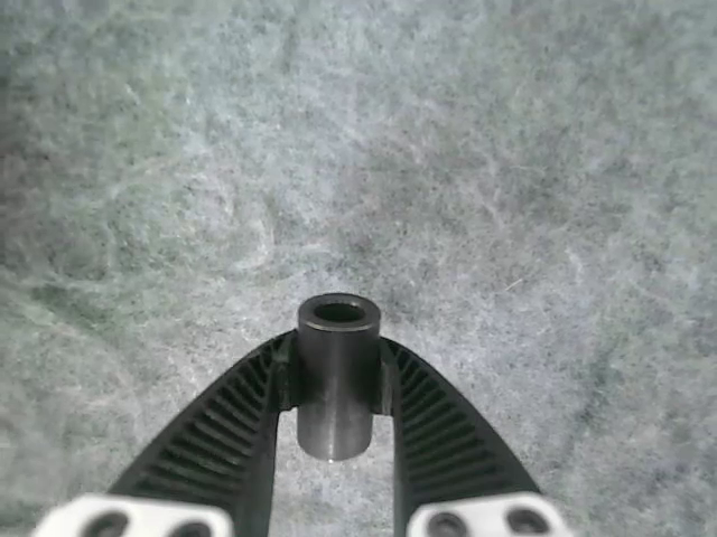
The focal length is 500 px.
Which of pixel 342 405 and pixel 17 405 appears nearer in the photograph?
pixel 342 405

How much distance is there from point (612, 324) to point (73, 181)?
0.163 metres

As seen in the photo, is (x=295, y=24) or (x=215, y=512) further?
(x=295, y=24)

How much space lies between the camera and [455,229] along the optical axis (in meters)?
0.145

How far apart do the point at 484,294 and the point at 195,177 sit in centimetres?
9.1

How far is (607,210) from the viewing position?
14.0 centimetres

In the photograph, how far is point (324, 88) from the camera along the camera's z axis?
5.46 inches

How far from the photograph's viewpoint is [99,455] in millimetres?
168

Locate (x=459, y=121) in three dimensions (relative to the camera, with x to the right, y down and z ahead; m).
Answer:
(0.025, -0.040, 0.138)

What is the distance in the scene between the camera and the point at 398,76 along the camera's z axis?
0.137 m

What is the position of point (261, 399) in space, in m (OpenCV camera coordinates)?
(-0.022, 0.026, 0.102)

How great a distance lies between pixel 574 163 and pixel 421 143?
0.137 feet

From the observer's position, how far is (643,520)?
0.516 ft

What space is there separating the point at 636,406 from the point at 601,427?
12mm

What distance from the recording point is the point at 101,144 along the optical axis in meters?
0.146

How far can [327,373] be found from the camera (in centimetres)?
11.4

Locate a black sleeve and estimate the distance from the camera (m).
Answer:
(337, 382), 0.114 m
